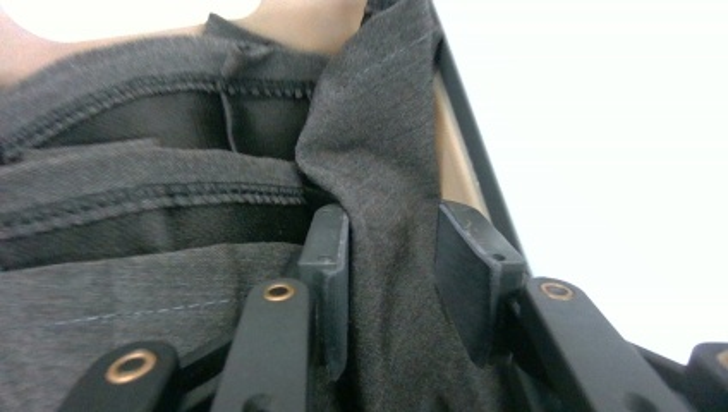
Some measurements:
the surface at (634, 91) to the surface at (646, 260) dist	10.3 cm
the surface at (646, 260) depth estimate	19.7 cm
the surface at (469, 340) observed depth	8.5 cm
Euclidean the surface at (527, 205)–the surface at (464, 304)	13.2 cm
